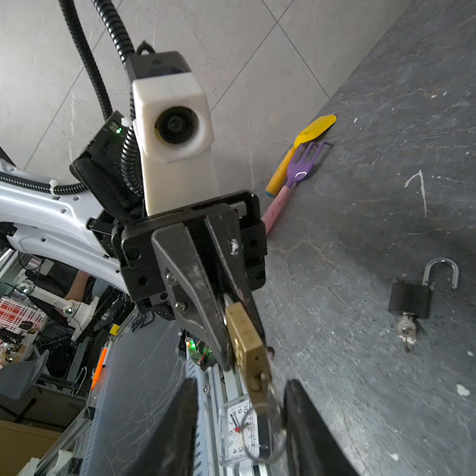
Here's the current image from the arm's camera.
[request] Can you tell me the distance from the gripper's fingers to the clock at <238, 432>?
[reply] 264 mm
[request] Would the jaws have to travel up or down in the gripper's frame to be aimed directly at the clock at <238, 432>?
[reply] down
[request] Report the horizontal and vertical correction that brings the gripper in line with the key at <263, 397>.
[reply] right: 10 mm, then down: 9 mm
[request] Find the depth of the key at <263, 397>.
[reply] 101 mm
